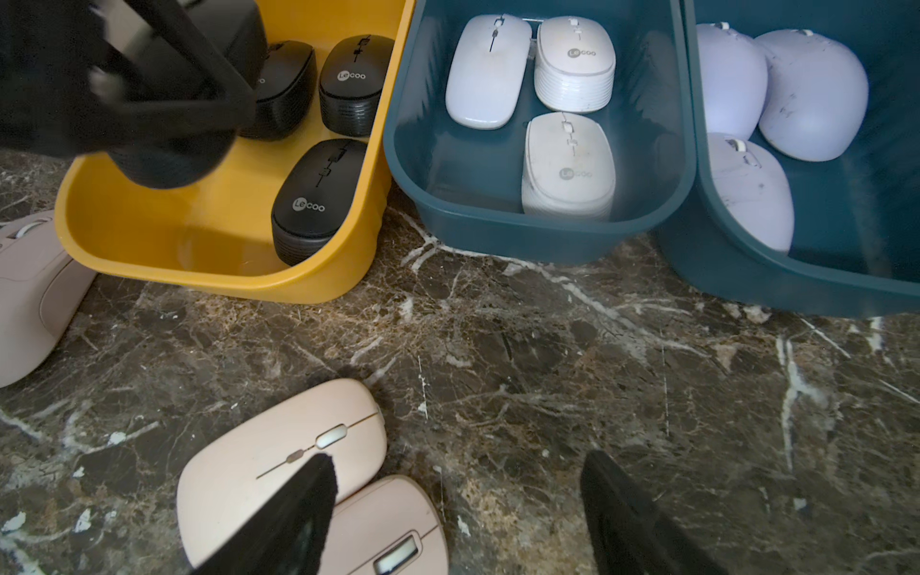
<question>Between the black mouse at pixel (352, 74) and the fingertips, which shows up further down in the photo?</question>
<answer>the fingertips</answer>
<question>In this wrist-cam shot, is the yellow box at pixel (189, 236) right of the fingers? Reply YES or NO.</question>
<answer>NO</answer>
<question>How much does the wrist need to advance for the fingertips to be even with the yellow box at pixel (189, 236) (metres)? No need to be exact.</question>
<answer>~0.16m</answer>
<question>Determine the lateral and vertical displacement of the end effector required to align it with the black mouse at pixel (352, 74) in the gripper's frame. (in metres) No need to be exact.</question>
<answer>0.08m to the left and 0.11m up</answer>
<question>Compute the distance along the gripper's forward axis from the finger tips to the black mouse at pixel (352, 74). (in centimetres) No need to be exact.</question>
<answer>~21cm</answer>
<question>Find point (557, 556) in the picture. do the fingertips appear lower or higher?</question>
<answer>higher</answer>
